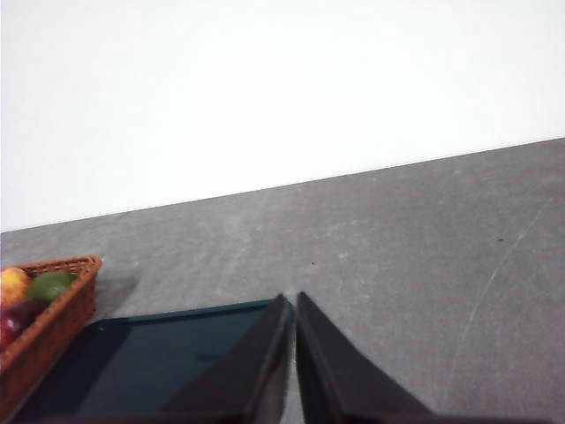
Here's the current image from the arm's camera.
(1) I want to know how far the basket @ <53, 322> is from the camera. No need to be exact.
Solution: approx. 18 in
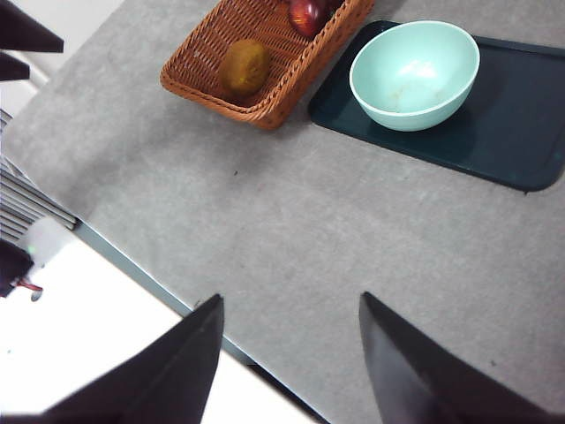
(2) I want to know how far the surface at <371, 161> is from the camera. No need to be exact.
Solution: approx. 16 in
